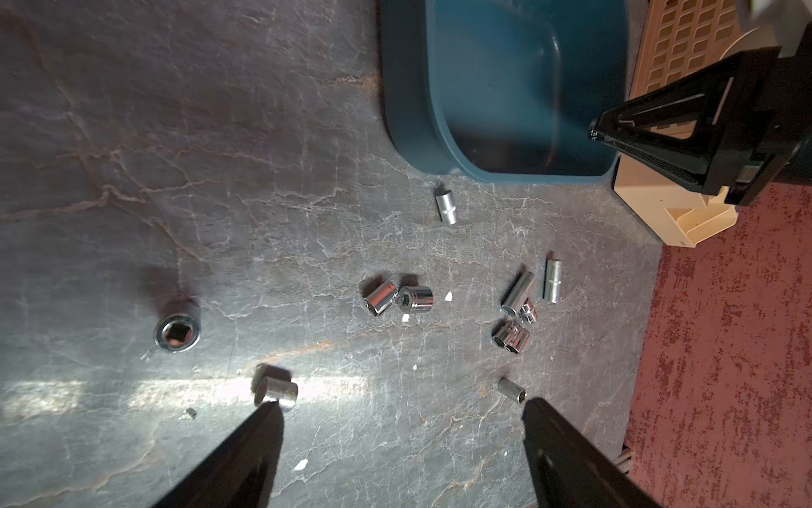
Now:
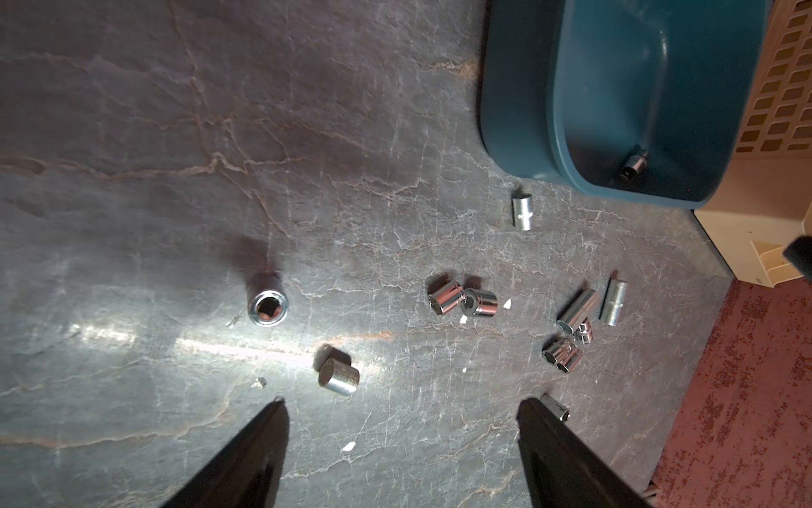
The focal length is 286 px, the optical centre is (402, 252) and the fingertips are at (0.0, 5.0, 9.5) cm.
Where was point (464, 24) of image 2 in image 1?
[359, 41]
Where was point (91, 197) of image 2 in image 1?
out of view
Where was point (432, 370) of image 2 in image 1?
[380, 372]
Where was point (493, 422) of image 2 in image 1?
[454, 414]
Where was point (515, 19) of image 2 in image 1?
[398, 31]
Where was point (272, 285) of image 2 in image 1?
[187, 311]
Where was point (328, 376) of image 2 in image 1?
[263, 396]
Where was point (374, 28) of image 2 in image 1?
[266, 51]
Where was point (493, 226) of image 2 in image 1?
[421, 224]
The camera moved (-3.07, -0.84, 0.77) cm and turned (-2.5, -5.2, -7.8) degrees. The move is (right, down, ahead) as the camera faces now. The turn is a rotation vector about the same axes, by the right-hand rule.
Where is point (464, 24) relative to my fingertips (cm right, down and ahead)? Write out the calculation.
Match in image 1: (359, 41)
Lens distortion: small
Corrected for the turn = (359, 41) rotated by (2.5, 5.2, 7.8) degrees = (415, 20)
Shift in x = 415 - 464 = -49 px
Pixels from centre = 415 - 402 = 13 px
Depth = (focal length * move right - pixels from centre * move ahead) / shift = (286 * (-3.07) - 13 * 0.77) / (-49) = (-878.02 - 10.01) / (-49) = -888.03 / (-49) = 18.1 cm
Right of the camera ~ 3.9 cm
Down from the camera ~ -13.5 cm
Offset = (right, down, depth) - fingertips = (3.9, -13.5, 18.1) - (0.0, 5.0, 9.5) = (3.9, -18.5, 8.6) cm
Between the fingers? no
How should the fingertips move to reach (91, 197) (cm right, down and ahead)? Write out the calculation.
Match in image 1: out of view, so can't triangulate
Depth ~ 11.1 cm
Right of the camera = (x - centre x) * depth / focal length = (91 - 402) * 11.1 / 286 = -12.1 cm
Down from the camera = (y - centre y) * depth / focal length = (197 - 252) * 11.1 / 286 = -2.1 cm
Offset = (right, down, depth) - fingertips = (-12.1, -2.1, 11.1) - (0.0, 5.0, 9.5) = (-12.1, -7.1, 1.6) cm
Between the fingers? no
